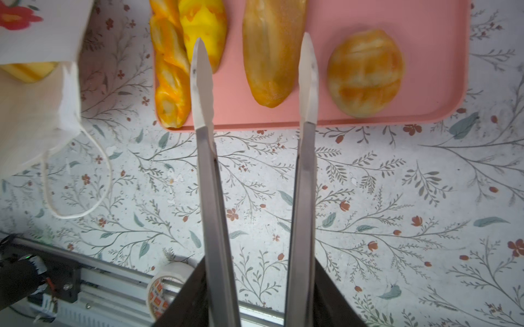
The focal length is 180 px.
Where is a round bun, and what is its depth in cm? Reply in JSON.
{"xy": [366, 73], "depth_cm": 17.8}
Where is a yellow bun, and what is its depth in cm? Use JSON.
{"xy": [207, 25], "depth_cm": 22.3}
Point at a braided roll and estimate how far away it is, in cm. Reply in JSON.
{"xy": [170, 84], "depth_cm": 24.3}
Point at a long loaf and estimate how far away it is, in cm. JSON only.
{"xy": [269, 56], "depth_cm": 19.3}
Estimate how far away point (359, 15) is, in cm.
21.6
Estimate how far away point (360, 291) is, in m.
0.235
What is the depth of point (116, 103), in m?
0.303
